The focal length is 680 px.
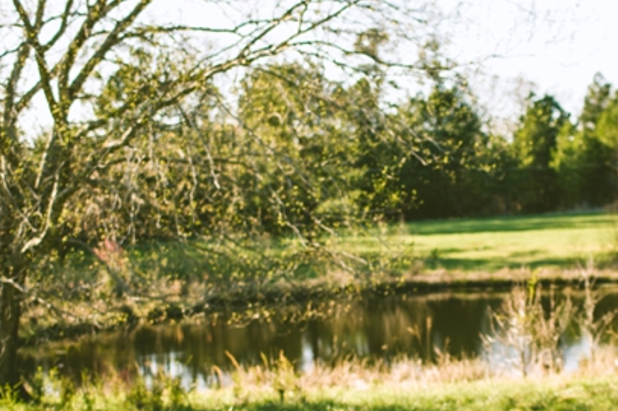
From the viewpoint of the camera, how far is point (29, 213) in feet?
24.8

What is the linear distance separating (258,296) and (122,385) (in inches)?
135

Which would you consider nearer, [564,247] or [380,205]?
[380,205]

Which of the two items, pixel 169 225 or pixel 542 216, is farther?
pixel 542 216

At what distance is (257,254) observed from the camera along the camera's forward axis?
29.2 ft

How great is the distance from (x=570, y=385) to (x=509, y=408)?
1.61 metres

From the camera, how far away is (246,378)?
12636 millimetres

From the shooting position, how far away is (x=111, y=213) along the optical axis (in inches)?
334

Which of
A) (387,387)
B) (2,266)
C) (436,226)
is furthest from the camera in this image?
(436,226)

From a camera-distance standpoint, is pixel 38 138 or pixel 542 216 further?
pixel 542 216

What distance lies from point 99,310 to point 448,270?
20.4 m

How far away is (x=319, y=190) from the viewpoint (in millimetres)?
8436

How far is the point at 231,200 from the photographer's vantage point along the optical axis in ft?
30.5

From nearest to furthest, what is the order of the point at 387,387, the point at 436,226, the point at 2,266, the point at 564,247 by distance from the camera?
1. the point at 2,266
2. the point at 387,387
3. the point at 564,247
4. the point at 436,226

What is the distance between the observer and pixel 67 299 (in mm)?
8574

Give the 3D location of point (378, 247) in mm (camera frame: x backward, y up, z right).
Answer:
(-8957, -567, 936)

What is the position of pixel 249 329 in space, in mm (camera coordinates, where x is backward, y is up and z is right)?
(-20192, -3707, -1731)

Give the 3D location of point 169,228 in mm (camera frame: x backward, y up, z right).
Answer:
(-9314, -320, -1828)

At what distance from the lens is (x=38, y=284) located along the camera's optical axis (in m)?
8.51

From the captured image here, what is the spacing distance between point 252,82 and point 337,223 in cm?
211

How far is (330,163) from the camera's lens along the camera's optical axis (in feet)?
29.8

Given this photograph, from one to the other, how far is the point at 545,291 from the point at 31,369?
16.5 metres

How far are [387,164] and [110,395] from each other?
5021 mm
